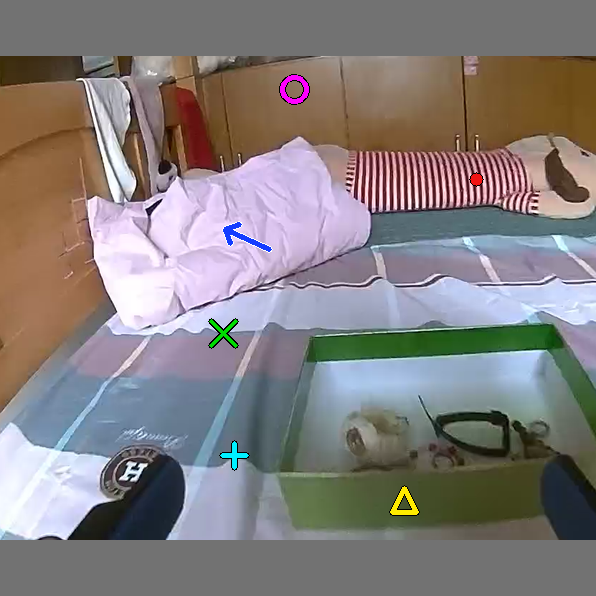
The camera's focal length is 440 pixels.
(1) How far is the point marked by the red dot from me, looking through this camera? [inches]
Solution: 43.3 inches from the camera.
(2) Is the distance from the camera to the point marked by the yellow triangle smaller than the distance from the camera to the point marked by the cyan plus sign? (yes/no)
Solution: yes
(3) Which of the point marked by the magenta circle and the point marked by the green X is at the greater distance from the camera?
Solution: The more distant is the point marked by the magenta circle.
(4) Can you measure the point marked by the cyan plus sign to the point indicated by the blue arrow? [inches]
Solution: Straight line: 18.4 inches.
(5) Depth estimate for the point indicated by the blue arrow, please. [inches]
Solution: Maybe 31.3 inches.
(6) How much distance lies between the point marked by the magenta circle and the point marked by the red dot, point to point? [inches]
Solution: I'd say 24.8 inches.
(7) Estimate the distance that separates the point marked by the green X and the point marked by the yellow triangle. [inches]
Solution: Approximately 17.0 inches.
